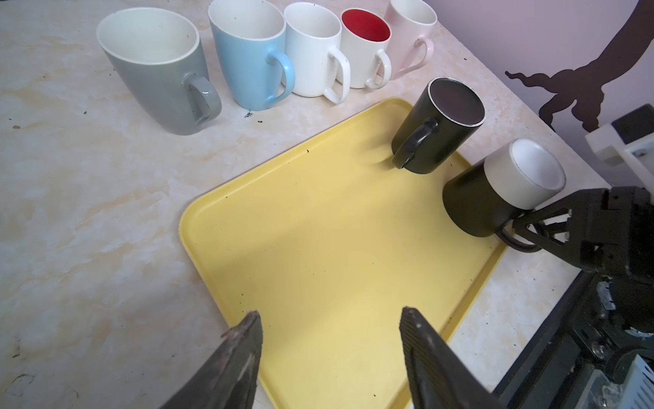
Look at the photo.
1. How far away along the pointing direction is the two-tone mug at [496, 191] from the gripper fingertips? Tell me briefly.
Estimated 17.4 cm.
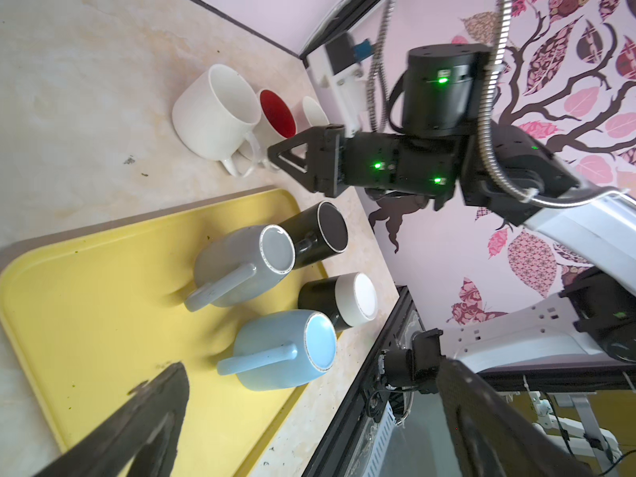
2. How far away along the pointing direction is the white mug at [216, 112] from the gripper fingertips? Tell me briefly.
Estimated 28.6 cm.
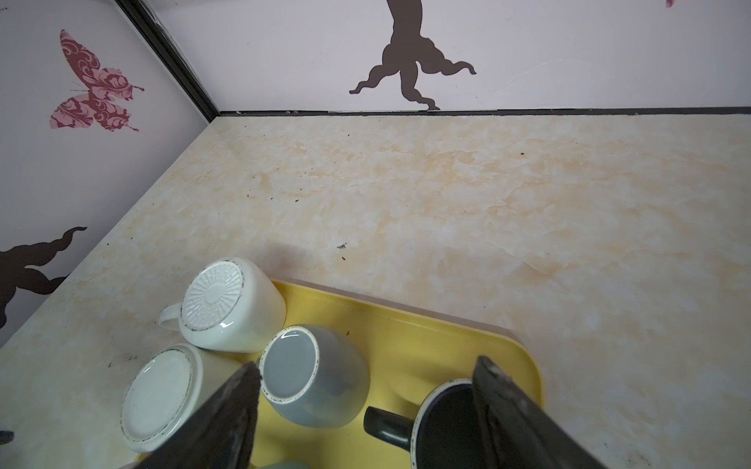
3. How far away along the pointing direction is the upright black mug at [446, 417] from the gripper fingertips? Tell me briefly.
Estimated 3.7 cm.
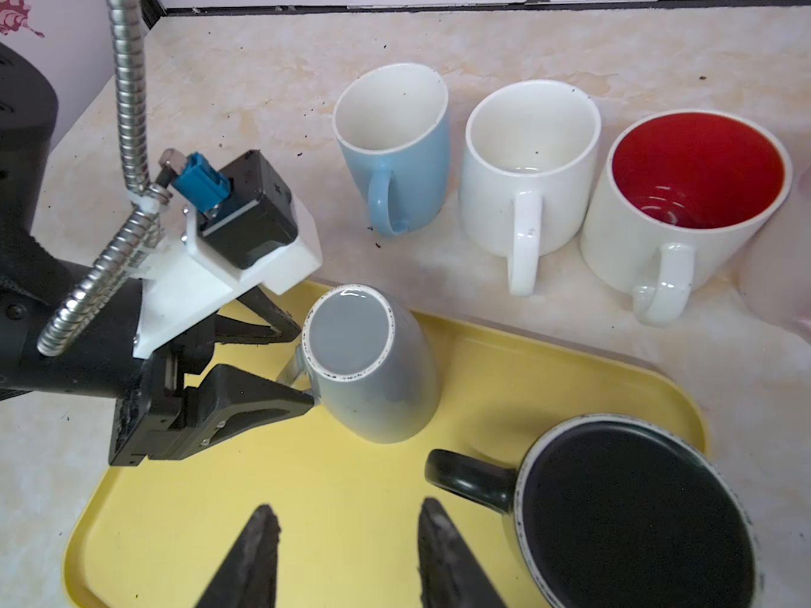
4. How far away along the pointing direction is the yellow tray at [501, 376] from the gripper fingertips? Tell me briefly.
Estimated 16.8 cm.
